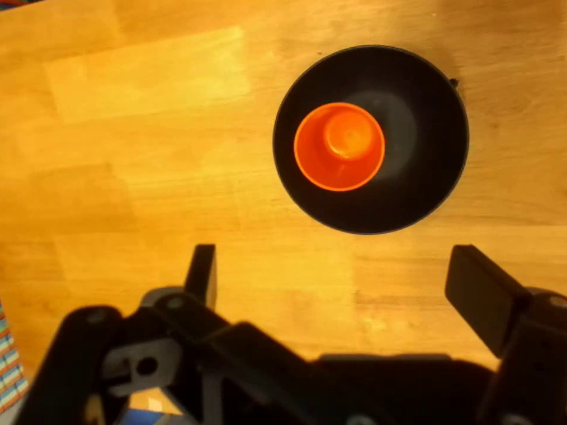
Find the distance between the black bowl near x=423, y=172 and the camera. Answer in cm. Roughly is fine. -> Somewhere near 44 cm.
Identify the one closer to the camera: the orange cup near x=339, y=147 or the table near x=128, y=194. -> The orange cup, I think.
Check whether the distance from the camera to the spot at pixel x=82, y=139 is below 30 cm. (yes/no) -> no
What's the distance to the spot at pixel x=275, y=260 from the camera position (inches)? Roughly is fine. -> The camera is 21 in from the spot at pixel x=275, y=260.
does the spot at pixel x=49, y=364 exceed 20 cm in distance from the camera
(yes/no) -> no
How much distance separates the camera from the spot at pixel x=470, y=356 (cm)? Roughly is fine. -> About 52 cm.
